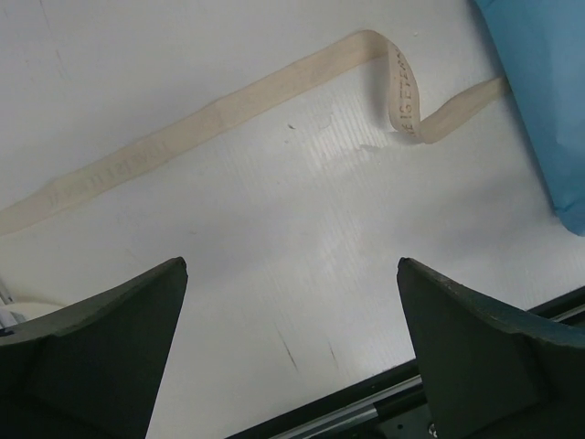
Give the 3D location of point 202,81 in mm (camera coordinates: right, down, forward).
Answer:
(-78, -121, 297)

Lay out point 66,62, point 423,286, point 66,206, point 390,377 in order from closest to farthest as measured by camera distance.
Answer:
1. point 423,286
2. point 66,62
3. point 66,206
4. point 390,377

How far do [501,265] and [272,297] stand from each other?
0.239 metres

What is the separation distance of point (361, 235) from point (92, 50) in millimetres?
278

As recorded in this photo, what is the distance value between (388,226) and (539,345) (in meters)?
0.285

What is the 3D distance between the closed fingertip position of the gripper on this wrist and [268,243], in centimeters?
18.4

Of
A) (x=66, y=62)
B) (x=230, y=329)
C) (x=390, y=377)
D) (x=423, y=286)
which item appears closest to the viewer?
(x=423, y=286)

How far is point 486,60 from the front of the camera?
1.049 ft

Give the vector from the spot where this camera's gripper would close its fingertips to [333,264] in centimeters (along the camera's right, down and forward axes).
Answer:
(3.8, 2.0, 19.5)

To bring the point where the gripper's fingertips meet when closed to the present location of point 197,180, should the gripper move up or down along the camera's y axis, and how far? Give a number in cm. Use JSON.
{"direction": "up", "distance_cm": 5.7}

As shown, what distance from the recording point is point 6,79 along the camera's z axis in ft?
0.919

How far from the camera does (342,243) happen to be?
34.1 centimetres

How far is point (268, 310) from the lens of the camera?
1.139ft

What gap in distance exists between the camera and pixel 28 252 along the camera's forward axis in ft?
1.013

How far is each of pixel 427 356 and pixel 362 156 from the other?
9.28 inches

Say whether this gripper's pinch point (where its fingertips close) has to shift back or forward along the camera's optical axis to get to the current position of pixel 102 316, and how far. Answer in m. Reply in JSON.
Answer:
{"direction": "back", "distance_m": 0.064}

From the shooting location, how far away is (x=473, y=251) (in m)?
0.360

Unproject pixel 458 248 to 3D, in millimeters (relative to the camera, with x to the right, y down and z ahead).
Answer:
(164, 22, 356)

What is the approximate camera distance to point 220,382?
1.180 feet

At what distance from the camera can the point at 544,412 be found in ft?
0.209

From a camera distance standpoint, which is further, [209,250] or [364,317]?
[364,317]

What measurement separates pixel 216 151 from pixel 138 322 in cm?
22.8

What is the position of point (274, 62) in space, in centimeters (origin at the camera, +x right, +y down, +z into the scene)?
(-1.8, -13.9, 30.1)

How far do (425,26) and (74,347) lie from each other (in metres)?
0.347

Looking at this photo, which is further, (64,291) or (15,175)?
(64,291)

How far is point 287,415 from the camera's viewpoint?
38.0cm
